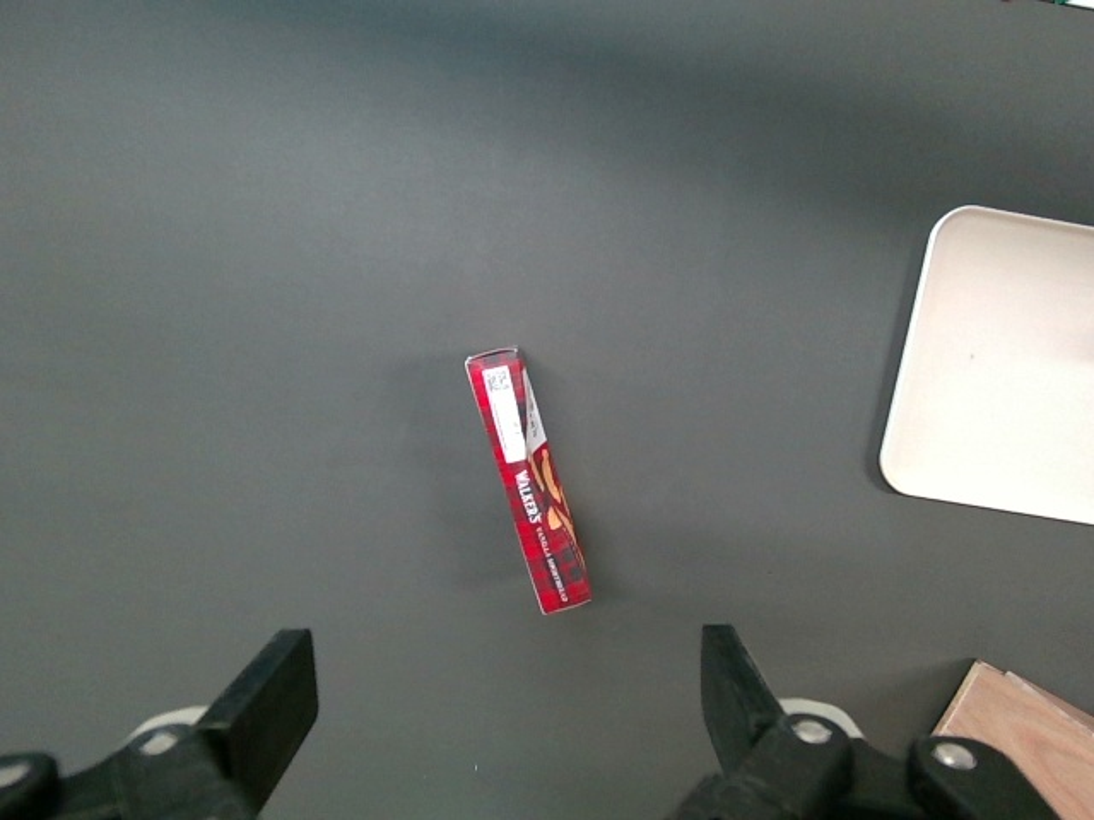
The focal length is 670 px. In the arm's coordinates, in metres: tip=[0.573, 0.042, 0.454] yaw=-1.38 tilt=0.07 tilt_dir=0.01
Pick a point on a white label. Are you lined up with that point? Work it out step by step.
White label: pixel (496, 376)
Spot straight below the gripper: (528, 439)
Error right in the image ≈ -0.023 m
Error up in the image ≈ 0.050 m
Image right, in the arm's axes = (cos(yaw), sin(yaw)) = (cos(-1.38), sin(-1.38)) = (0.190, -0.982)
Image up, in the arm's axes = (-sin(yaw), cos(yaw)) = (0.982, 0.190)
Move = error right × image right + error up × image up = -0.023 × (0.190, -0.982) + 0.050 × (0.982, 0.190) = (0.045, 0.032) m
Target = tip + move = (0.573, 0.042) + (0.045, 0.032) = (0.618, 0.074) m
Length of the move = √(0.045² + 0.032²) = 0.055 m
Lined up (within 0.02 m)? 0.055 ≥ 0.02, so no
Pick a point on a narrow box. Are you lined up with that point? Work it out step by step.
Narrow box: pixel (552, 556)
Spot straight below the gripper: (528, 439)
Error right in the image ≈ 0.019 m
Error up in the image ≈ -0.093 m
Image right, in the arm's axes = (cos(yaw), sin(yaw)) = (cos(-1.38), sin(-1.38)) = (0.190, -0.982)
Image up, in the arm's axes = (-sin(yaw), cos(yaw)) = (0.982, 0.190)
Move = error right × image right + error up × image up = 0.019 × (0.190, -0.982) + (-0.093) × (0.982, 0.190) = (-0.088, -0.036) m
Target = tip + move = (0.573, 0.042) + (-0.088, -0.036) = (0.485, 0.006) m
Length of the move = √((-0.088)² + (-0.036)²) = 0.095 m
Lined up (within 0.02 m)? 0.095 ≥ 0.02, so no
